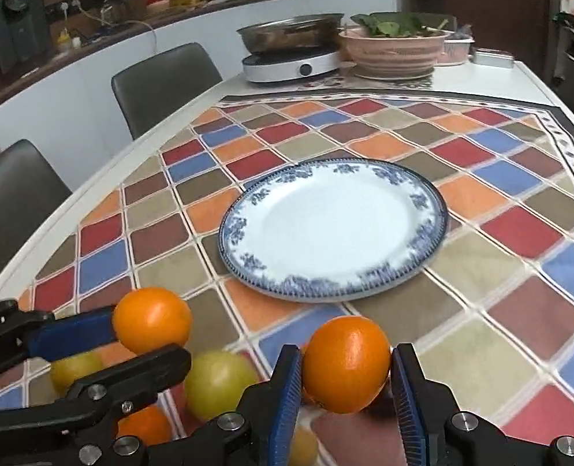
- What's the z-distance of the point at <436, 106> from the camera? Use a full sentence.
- The camera's distance to the point at <436, 106> comes out to 554mm.
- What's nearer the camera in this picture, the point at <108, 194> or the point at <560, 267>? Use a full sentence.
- For the point at <108, 194> versus the point at <560, 267>, closer to the camera is the point at <560, 267>.
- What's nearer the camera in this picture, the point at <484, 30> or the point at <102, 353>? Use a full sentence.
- When the point at <484, 30> and the point at <102, 353> are compared by distance to the camera, the closer is the point at <102, 353>.
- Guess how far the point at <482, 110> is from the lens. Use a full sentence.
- The camera depth at the point at <482, 110> is 528mm.
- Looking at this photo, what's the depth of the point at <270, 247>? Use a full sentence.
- The depth of the point at <270, 247> is 324mm.
